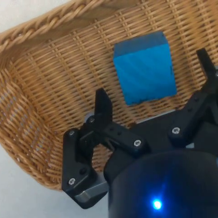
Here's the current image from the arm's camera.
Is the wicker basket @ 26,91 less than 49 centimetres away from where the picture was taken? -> yes
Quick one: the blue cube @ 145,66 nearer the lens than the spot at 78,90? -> yes
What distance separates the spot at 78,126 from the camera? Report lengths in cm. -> 34.3
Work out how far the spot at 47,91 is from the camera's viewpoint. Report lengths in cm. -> 32.3
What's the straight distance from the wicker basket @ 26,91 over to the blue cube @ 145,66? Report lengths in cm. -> 15.0
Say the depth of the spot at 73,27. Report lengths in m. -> 0.272
